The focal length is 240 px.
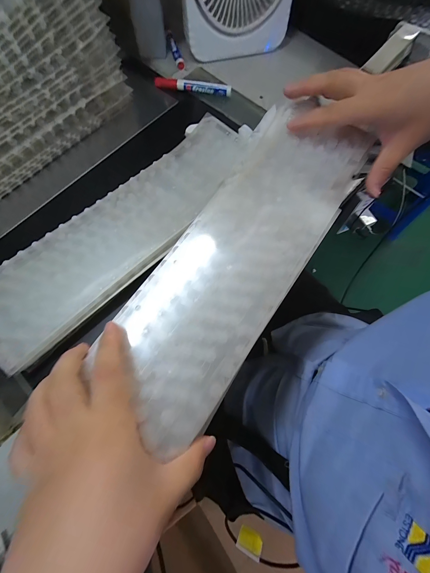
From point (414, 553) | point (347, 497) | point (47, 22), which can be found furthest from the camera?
point (47, 22)

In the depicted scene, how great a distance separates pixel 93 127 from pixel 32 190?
0.483 feet

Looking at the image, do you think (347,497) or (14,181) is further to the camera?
(14,181)

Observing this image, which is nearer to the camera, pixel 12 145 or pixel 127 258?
pixel 127 258

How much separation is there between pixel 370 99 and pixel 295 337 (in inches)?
13.58

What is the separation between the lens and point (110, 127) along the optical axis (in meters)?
0.416

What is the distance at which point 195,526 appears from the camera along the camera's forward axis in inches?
32.16

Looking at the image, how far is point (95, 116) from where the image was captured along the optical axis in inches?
15.58

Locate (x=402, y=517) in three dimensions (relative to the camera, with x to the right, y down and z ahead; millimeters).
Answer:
(119, 147, 150)

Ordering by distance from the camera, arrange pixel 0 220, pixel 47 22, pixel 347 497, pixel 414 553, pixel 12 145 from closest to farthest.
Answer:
pixel 414 553 < pixel 347 497 < pixel 47 22 < pixel 12 145 < pixel 0 220

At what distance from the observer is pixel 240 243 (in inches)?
9.40

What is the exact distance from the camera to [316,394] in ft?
0.907

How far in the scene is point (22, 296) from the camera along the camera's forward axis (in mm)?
274

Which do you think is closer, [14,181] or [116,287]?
[116,287]

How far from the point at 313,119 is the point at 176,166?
7.36 inches

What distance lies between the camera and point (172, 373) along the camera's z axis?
199 mm

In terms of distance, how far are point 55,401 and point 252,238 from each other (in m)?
0.213

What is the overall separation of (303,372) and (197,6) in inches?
24.52

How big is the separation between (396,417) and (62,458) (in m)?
0.252

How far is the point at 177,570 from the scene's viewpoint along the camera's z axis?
101.9 cm

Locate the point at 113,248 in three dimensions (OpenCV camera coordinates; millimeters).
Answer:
(-128, -48, 296)

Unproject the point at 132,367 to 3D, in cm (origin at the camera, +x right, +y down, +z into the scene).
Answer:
(-6.9, 6.8, 19.8)

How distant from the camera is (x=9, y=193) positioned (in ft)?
1.195
